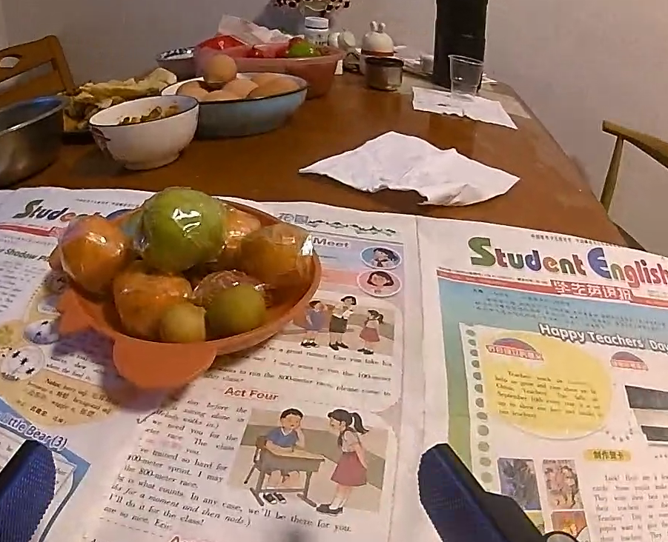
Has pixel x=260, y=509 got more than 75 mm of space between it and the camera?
yes

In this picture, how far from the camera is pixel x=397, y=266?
Looks like 29.9 cm.

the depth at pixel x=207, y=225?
I'd say 22.0 cm.

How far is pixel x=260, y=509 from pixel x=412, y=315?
Straight line: 14.1 cm.

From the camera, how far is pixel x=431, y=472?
That's 10.6 cm.

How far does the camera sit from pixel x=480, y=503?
Depth: 8.4 cm.

